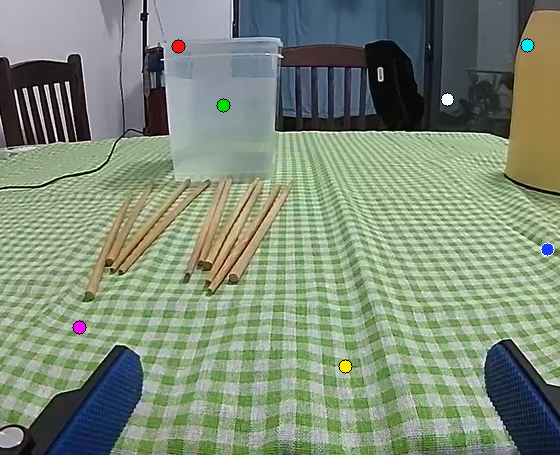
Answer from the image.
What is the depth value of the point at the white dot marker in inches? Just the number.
89.6
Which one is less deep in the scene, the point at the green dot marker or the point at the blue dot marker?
point at the blue dot marker
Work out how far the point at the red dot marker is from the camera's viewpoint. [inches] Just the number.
18.2
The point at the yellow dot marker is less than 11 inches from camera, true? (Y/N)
Y
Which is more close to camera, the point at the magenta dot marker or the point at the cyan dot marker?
point at the magenta dot marker
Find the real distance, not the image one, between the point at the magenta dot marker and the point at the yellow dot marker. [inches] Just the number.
6.1
